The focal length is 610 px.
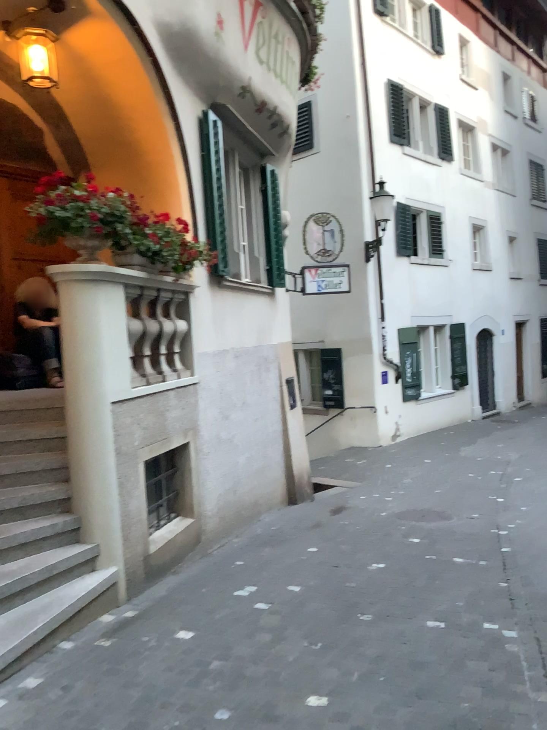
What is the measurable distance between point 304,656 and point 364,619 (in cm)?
65

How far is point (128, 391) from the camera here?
432 centimetres

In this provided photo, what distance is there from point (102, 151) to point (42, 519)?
2469 millimetres

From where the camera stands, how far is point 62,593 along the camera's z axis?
3.59 meters

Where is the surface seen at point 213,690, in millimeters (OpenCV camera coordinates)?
(-277, 1574, 2879)

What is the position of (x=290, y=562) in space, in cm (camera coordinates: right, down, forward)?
(15, 166, 493)

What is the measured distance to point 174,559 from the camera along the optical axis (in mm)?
4816

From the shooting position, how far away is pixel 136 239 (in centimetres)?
439

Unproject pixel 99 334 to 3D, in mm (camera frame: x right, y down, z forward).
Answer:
(-1143, -155, 4031)

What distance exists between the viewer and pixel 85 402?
13.3 ft

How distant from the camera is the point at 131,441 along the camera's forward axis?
436 cm

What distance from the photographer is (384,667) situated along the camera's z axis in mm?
3127

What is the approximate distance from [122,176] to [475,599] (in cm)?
371

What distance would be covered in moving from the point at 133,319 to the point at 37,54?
194 centimetres

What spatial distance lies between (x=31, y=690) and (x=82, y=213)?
2.70 meters

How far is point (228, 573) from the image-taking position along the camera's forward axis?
4.65 metres

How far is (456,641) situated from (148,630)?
69.7 inches

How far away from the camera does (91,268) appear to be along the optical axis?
13.2 ft
